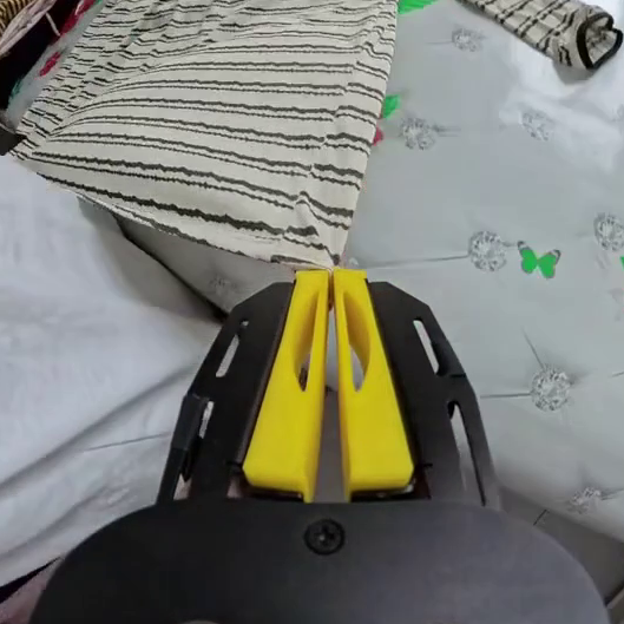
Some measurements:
Please tell me the depth of the bed at <570, 198> as seen from the camera. In centimetres, please. Roughly is fine.
Measured from the camera, the bed at <570, 198> is 27 cm away.

What depth would a depth sensor at the camera report for the spot at <497, 207> in centimetres? Roughly is fine.
From the lens, the spot at <497, 207> is about 29 cm away.

Is it the case that the spot at <462, 25> is closer to the camera than the spot at <132, 44>?
Yes.

From where this photo was taken, how far away is the spot at <429, 162> in centimetres? Roughly is fine.
The camera sees the spot at <429, 162> at a depth of 31 cm.

